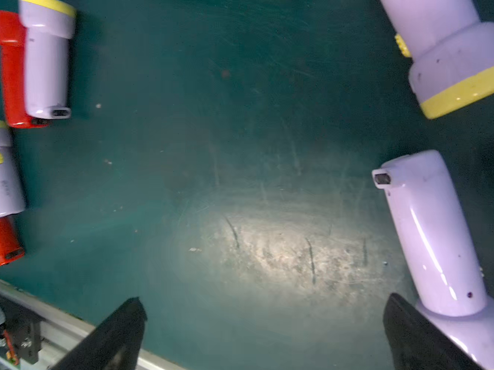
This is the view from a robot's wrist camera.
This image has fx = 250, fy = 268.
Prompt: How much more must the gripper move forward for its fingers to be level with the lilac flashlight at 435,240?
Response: About 53 mm

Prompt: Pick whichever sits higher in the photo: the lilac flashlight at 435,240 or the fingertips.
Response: The lilac flashlight at 435,240

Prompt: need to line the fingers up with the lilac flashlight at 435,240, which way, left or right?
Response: Right

